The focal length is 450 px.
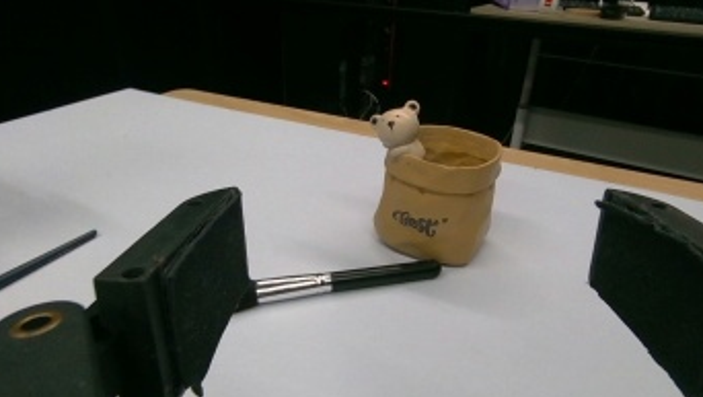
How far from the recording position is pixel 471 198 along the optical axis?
0.921ft

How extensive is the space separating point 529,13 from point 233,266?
1.261 meters

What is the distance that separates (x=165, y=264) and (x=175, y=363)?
16 mm

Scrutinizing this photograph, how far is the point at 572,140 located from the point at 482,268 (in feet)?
5.026

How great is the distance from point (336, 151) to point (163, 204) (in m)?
0.184

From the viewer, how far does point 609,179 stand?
460 mm

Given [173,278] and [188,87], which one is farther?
[188,87]

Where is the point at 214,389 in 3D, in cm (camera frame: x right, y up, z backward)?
(-6.8, -9.5, -22.7)

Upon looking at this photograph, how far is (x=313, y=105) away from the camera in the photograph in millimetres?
1690

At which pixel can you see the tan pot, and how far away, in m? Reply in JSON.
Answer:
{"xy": [436, 204], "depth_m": 0.283}

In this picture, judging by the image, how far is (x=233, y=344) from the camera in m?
0.253

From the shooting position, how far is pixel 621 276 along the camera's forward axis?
0.085 m

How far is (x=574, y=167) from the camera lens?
0.494 m

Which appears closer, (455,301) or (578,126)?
(455,301)

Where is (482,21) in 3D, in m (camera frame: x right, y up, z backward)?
(0.318, 0.430, -1.063)

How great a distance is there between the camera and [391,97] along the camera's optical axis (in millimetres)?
2140

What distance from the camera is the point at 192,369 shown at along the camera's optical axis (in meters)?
0.077

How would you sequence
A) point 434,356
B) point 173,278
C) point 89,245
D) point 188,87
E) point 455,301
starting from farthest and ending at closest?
point 188,87
point 89,245
point 455,301
point 434,356
point 173,278
